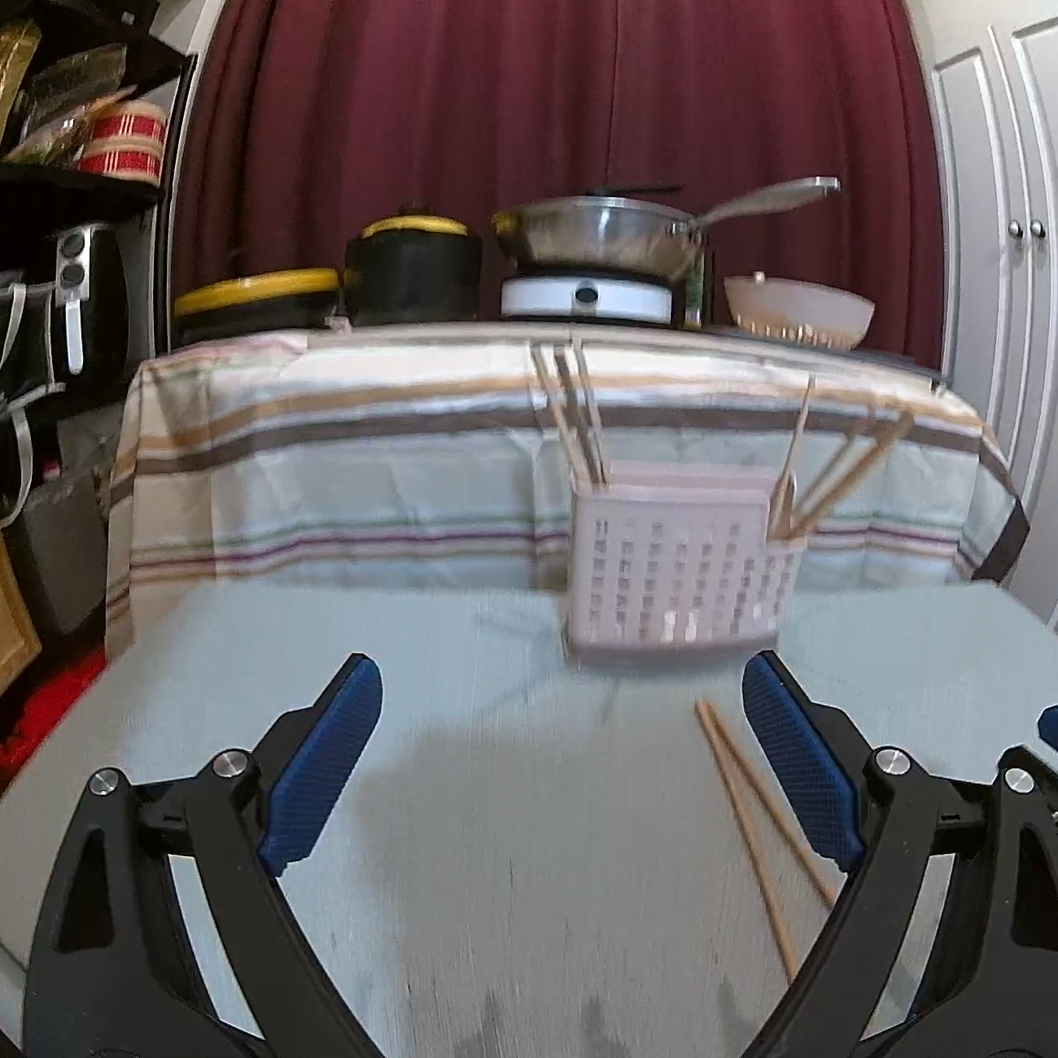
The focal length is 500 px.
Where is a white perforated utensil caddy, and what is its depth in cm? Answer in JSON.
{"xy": [674, 563], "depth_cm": 34.6}
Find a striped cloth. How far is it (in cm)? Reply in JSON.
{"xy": [380, 456], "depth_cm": 53.0}
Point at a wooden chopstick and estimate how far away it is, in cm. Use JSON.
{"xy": [701, 706], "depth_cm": 33.1}
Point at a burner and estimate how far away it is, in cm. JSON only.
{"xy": [524, 295], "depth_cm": 61.8}
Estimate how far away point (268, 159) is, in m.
0.735
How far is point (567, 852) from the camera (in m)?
0.225
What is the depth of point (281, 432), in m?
0.512
